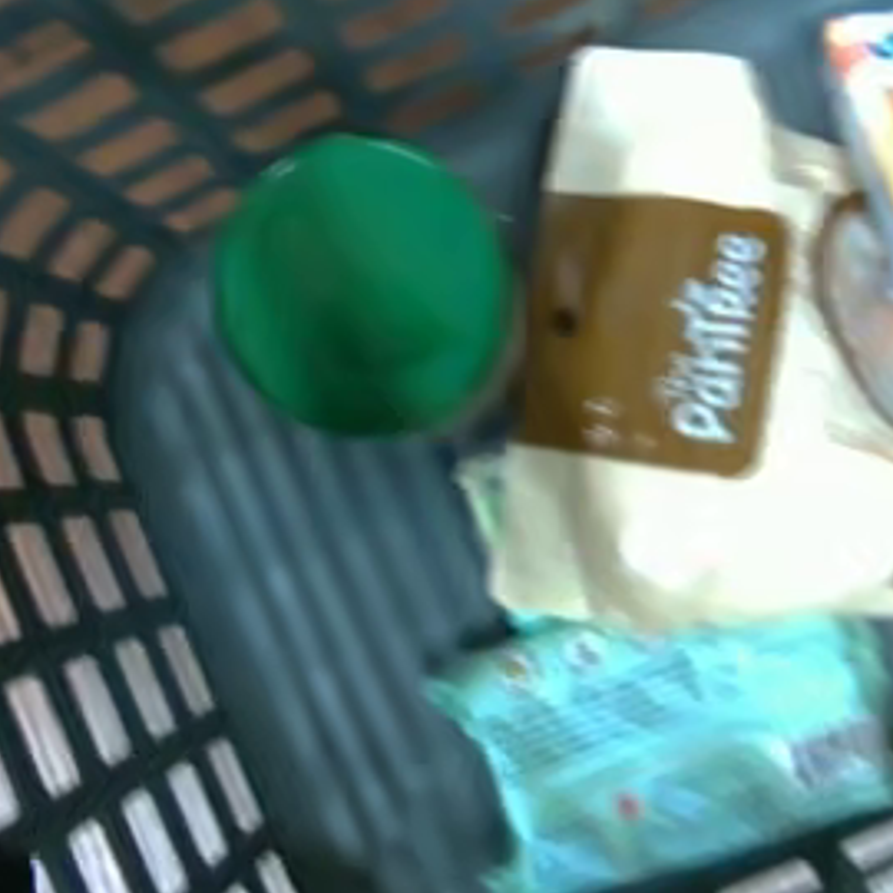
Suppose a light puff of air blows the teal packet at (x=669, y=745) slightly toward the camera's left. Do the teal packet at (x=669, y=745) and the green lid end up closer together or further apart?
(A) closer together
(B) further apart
A
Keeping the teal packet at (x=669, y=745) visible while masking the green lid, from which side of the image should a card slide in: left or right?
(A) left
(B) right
A
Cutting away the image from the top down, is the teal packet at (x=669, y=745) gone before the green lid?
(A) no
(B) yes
A
